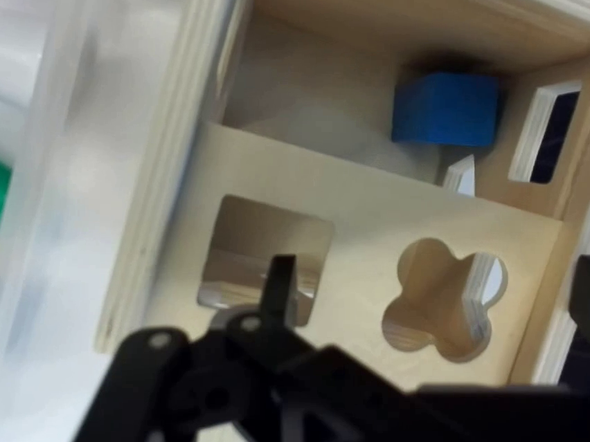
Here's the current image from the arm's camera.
Prompt: From the camera's point of view, is the lid panel seen at <360, 215> more than 10 inches away? Reply YES or NO.
Response: NO.

Prompt: The spot at pixel <19, 132>: less than 8 inches from camera? Reply YES or NO.
Response: NO.

Prompt: Which of the spot at pixel <365, 318> and the blue block seen at <447, 108> is at the greater distance from the camera?
Response: blue block seen at <447, 108>

Prompt: Check whether the distance from the camera to the spot at pixel <1, 309> is below 3 inches. Reply YES or NO.
Response: NO.

Prompt: What is the depth value of the spot at pixel <121, 177>? [inches] Digits only.
Response: 10.6

